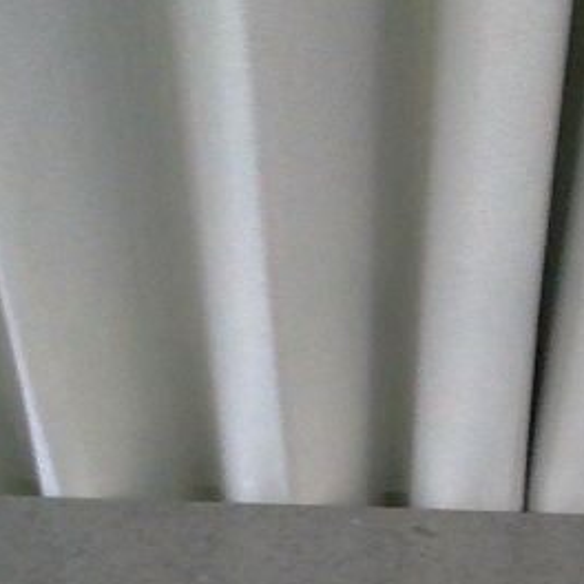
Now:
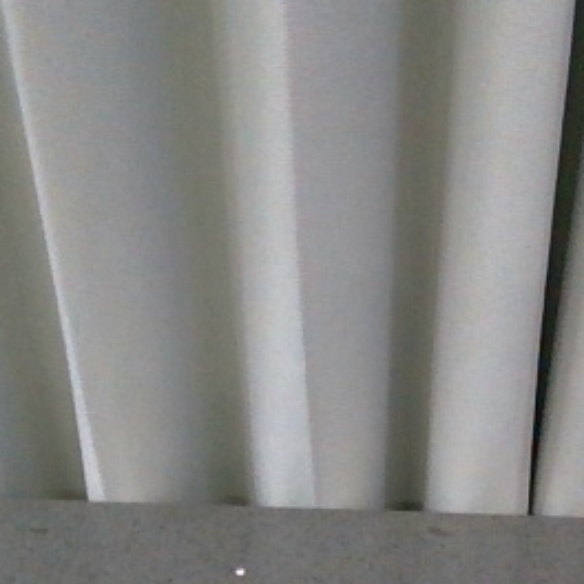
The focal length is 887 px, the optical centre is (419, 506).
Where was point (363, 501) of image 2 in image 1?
[343, 492]
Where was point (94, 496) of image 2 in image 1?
[46, 489]
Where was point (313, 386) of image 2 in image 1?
[283, 372]
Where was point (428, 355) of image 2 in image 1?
[412, 337]
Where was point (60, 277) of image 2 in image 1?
out of view
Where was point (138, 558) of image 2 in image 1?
[92, 563]
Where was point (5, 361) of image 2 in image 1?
out of view
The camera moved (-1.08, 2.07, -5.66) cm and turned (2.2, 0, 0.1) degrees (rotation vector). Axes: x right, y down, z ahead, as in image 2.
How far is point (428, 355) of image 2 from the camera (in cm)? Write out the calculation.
Same point in image 1: (412, 337)
Lens distortion: small
Without the rotation = (412, 337) rotated by (-2.2, 0, -0.1) degrees = (412, 372)
Shift in y = 372 - 355 = 17 px
Pixels from centre = 372 - 506 = -134 px
Depth = (focal length · move down - pixels from centre · move ahead) / shift = (887 · 2.07 - (-134) · (-5.66)) / 17 = (1836.09 - 758.44) / 17 = 1077.65 / 17 = 63.4 cm
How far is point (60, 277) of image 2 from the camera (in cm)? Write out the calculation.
Same point in image 1: out of view, so can't triangulate
Depth by eye ≈ 55.1 cm
